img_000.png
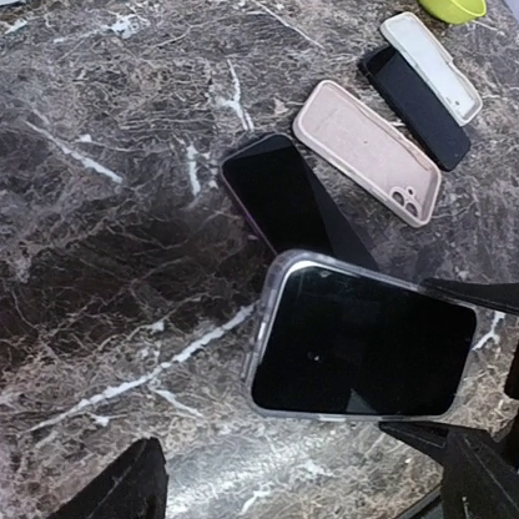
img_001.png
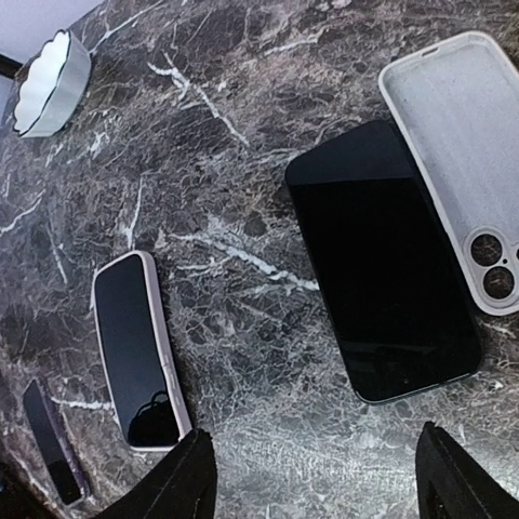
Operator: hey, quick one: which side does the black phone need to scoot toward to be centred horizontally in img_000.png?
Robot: left
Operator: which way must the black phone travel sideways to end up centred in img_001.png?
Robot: right
